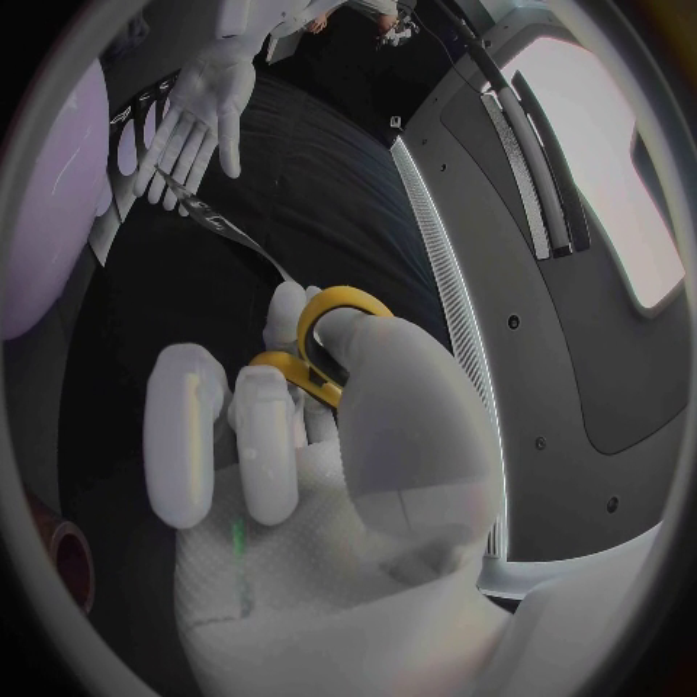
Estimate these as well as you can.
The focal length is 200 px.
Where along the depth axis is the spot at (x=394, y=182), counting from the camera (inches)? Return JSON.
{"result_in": 67.8}

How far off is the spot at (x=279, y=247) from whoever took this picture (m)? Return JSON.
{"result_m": 0.755}

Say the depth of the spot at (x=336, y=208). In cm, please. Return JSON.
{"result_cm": 104.8}

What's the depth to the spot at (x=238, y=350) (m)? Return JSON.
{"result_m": 0.562}

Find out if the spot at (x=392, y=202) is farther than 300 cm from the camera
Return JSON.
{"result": false}

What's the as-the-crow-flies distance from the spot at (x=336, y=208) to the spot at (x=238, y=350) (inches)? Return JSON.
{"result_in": 34.4}

